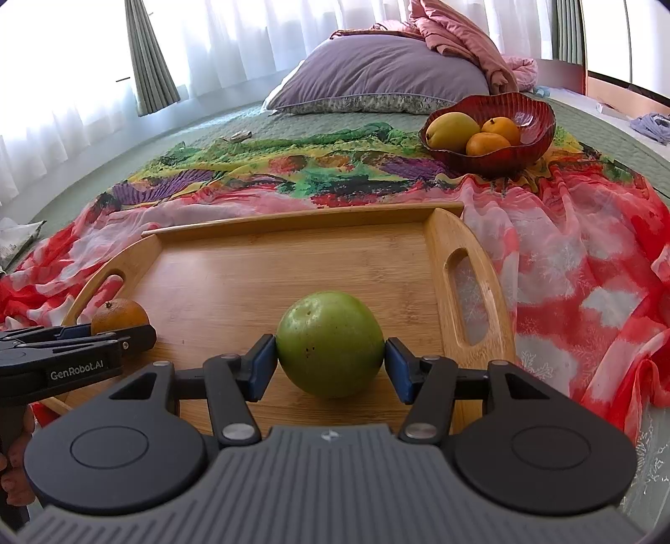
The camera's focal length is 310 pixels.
How wide should I open the fingers to get around the green fruit @ (330, 350)?
A. 0.022 m B. 0.046 m
B
i need the depth for the green fruit @ (330, 350)
A. 0.120 m B. 0.028 m C. 0.014 m D. 0.058 m
A
